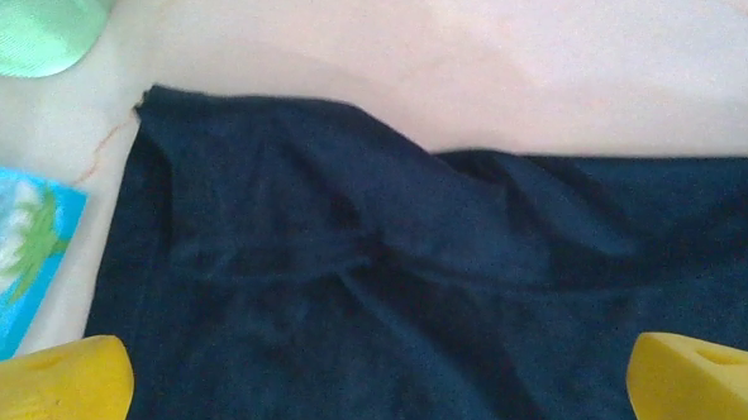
Question: To place a caption next to the blue packet at pixel [22, 218] inside the gap between the blue packet at pixel [22, 218] and the gripper, should it sit to the left or right of the blue packet at pixel [22, 218]?
Answer: right

Question: From the camera's own point of view, is the blue packet at pixel [22, 218] toward its right or left?
Answer: left

